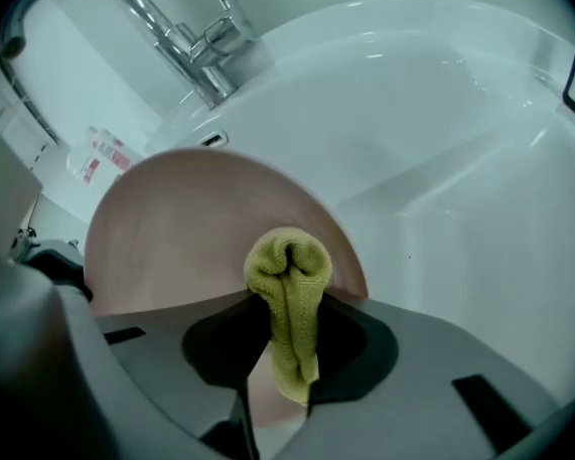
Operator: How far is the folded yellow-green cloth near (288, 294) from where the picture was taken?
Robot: ~0.082 m
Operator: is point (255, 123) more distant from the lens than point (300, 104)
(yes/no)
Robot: Yes
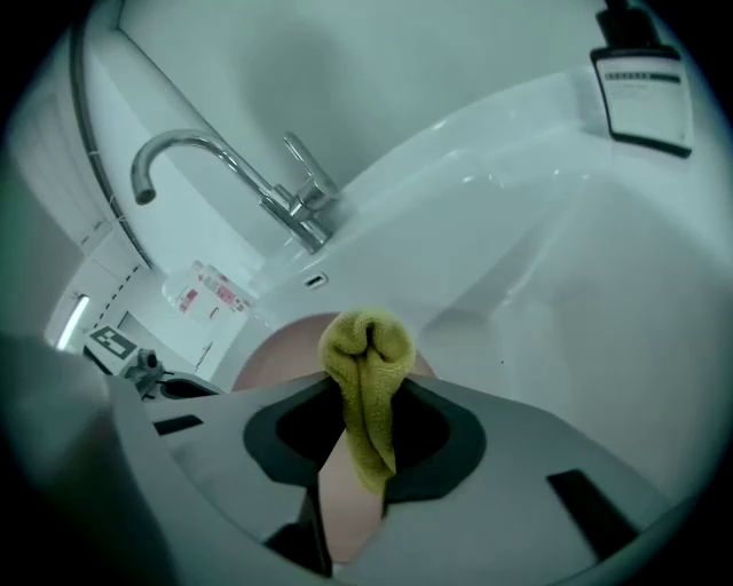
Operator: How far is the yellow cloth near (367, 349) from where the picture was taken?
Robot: ~0.082 m
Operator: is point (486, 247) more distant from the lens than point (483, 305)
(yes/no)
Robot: No
